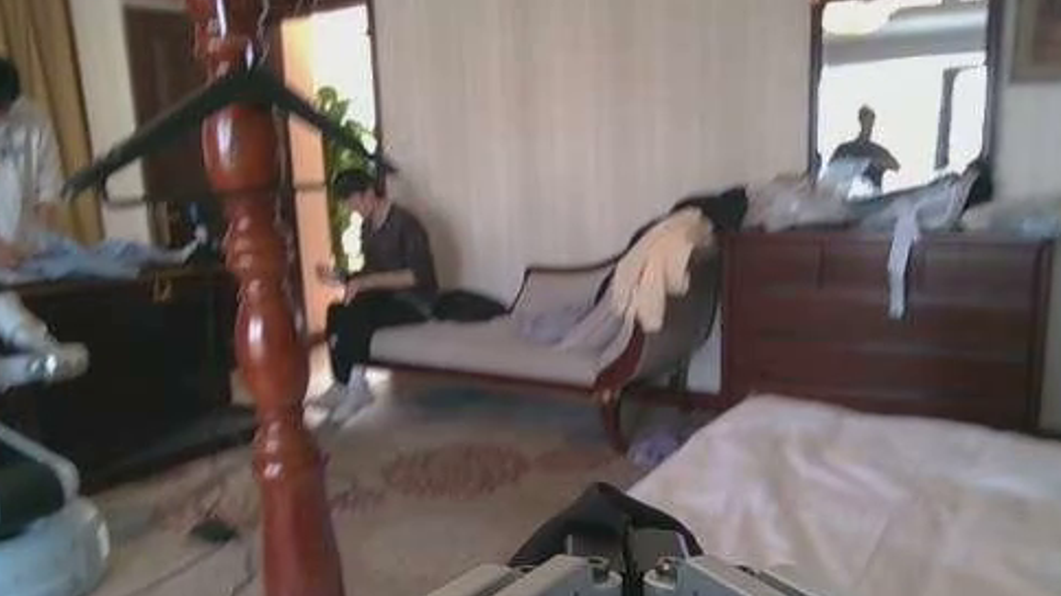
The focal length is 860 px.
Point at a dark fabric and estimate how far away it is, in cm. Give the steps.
Location: (373, 310)
Edges: (330, 350), (402, 293)
Size in the image = √((402 - 330)² + (350 - 293)²) = 92 px
True size ≈ 44.1 cm
Distance = focal length × true size / size in the image = 860 × 44.1 / 92 = 412.2 cm
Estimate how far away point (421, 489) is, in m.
3.166
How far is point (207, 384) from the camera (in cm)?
373.0
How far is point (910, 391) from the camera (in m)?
3.146
